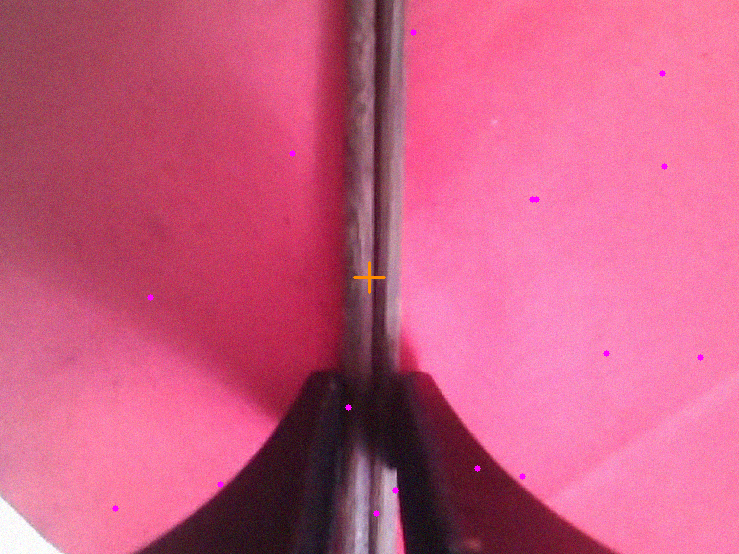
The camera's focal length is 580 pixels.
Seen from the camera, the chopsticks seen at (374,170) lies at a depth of 11.3 centimeters.
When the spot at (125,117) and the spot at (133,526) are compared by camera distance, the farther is the spot at (133,526).
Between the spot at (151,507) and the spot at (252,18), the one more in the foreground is the spot at (252,18).
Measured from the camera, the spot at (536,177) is 12.2 centimeters away.
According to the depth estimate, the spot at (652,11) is 11.4 centimeters from the camera.
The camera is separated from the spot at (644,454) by 13.9 centimeters.
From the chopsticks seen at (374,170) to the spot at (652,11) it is 6.3 centimeters.
